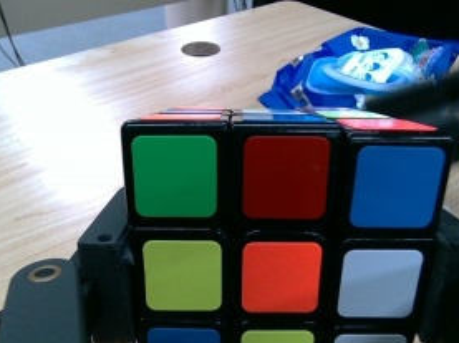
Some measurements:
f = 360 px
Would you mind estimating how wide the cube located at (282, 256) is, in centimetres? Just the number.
1.6

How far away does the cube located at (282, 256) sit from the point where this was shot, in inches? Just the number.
2.9

